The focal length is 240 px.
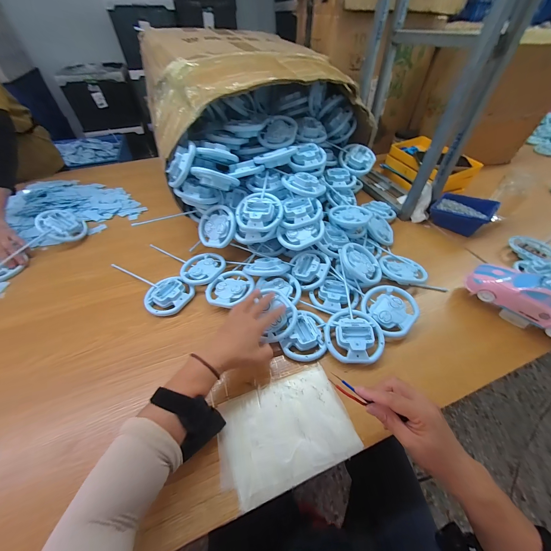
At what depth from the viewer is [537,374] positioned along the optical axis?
1097mm

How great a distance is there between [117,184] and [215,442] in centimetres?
118.2

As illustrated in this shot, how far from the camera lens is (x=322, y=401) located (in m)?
0.39

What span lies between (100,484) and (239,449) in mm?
169

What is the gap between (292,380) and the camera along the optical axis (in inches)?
16.38

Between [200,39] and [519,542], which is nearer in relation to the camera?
[519,542]

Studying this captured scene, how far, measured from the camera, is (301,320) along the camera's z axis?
0.47m

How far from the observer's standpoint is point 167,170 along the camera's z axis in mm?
526

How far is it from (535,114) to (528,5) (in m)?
0.54

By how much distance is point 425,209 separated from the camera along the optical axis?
68.1 centimetres

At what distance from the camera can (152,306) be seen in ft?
1.74

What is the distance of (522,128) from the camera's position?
80.5 centimetres

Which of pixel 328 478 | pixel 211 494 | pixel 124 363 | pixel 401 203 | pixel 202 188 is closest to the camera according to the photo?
pixel 211 494

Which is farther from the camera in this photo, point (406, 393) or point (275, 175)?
point (275, 175)

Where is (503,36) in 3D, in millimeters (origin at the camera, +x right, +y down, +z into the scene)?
(420, -439, 441)

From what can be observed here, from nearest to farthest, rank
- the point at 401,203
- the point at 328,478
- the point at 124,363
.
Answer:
the point at 124,363 → the point at 401,203 → the point at 328,478

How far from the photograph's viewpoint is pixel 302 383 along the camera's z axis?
16.27 inches

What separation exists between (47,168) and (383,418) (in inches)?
53.87

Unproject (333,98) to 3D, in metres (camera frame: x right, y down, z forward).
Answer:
(0.161, -0.494, 0.670)

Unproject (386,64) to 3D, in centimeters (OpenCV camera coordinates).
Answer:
(32.4, -61.6, 69.8)

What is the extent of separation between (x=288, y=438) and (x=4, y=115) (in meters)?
1.05

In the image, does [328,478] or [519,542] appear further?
[328,478]

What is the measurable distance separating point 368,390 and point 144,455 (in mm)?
267
